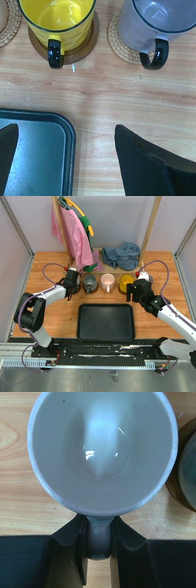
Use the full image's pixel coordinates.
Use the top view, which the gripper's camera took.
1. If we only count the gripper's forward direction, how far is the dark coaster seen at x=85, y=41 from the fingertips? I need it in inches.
6.9 inches.
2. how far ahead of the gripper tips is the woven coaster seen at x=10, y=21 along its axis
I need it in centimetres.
21.0 centimetres.
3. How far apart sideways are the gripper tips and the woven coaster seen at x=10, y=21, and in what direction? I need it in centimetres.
9.2 centimetres left.
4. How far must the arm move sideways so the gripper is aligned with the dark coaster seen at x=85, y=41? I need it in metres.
0.024 metres right.
